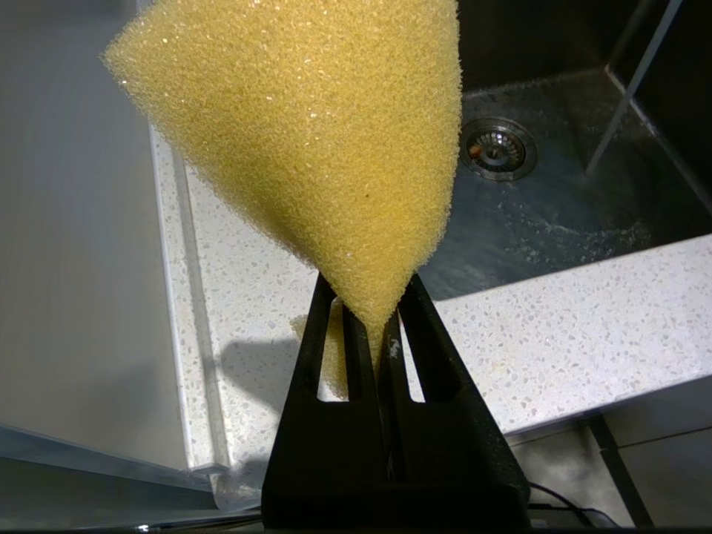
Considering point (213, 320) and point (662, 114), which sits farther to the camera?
point (662, 114)

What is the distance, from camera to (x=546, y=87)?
0.771 m

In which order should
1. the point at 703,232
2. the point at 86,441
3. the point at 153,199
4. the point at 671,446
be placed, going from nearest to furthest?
the point at 86,441 → the point at 153,199 → the point at 703,232 → the point at 671,446

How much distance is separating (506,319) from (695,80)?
0.542 m

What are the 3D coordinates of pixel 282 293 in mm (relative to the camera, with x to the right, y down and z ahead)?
(-55, 19, 354)

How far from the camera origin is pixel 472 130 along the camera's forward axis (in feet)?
2.394

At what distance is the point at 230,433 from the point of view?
1.024 feet

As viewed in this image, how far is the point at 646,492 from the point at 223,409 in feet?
3.431

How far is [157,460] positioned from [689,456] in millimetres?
984

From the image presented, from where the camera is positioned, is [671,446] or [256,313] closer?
[256,313]

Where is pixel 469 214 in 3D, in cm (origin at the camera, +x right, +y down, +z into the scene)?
(15.1, -7.1, 65.9)

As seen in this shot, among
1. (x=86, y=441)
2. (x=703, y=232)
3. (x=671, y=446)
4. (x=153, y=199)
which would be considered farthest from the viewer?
(x=671, y=446)

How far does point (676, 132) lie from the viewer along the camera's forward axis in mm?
705

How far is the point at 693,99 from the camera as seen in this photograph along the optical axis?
0.670 m

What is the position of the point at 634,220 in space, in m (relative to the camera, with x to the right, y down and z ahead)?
(0.373, -0.062, 0.667)

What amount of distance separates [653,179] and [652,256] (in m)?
0.383

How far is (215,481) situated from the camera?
299 millimetres

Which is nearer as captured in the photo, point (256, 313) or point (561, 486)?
point (256, 313)

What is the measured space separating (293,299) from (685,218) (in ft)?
1.925

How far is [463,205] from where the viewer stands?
66.7 centimetres

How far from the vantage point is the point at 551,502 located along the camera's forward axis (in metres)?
1.032

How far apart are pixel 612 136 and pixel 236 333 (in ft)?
2.135

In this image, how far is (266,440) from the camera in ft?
1.035
